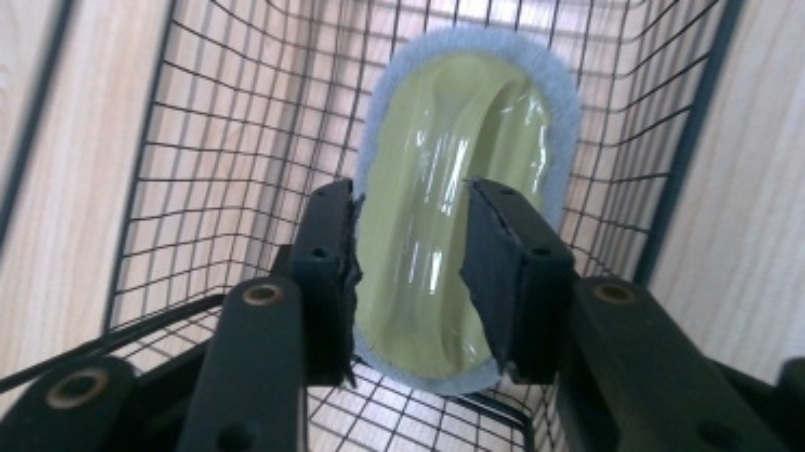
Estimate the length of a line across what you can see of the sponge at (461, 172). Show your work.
True size ≈ 13.3 cm
Edges: (417, 388), (492, 29)
Apparent size = sqrt((492 - 417)^2 + (388 - 29)^2) = 367 px
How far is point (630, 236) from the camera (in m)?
0.18
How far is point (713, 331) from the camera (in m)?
0.17
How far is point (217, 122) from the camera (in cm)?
23.2
